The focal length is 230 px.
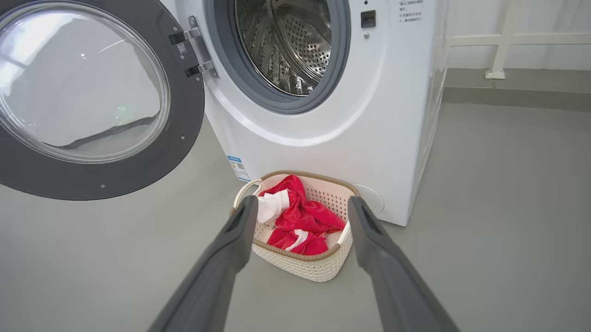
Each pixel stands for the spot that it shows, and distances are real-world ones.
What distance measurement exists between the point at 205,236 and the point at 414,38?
0.735 metres

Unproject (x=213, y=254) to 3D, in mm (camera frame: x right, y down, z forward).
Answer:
(-28, 24, 77)

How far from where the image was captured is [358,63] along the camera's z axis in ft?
1.322

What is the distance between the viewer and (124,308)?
604 mm

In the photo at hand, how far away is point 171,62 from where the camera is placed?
0.515 m

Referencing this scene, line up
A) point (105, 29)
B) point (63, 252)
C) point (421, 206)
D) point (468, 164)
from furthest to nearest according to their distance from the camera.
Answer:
1. point (63, 252)
2. point (468, 164)
3. point (421, 206)
4. point (105, 29)

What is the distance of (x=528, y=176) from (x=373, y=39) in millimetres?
667

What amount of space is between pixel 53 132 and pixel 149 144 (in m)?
0.169

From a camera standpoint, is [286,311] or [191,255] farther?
[191,255]

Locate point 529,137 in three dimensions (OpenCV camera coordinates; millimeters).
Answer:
(830, -167, 761)

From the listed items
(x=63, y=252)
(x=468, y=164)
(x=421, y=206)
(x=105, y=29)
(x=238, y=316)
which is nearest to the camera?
(x=105, y=29)

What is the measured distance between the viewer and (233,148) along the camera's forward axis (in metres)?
0.758

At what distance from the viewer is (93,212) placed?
1.003m

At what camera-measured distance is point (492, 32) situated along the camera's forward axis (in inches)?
38.07

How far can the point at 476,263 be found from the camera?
0.499m

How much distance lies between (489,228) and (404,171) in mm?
304

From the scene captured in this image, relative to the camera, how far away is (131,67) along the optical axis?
1.514 ft

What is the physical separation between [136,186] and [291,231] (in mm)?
406

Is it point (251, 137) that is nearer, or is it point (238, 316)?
point (238, 316)

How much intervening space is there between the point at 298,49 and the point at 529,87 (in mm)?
957

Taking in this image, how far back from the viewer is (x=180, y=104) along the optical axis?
56.1cm

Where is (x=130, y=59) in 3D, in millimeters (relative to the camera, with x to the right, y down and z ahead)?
(-340, -261, 455)

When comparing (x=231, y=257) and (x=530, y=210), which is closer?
(x=231, y=257)
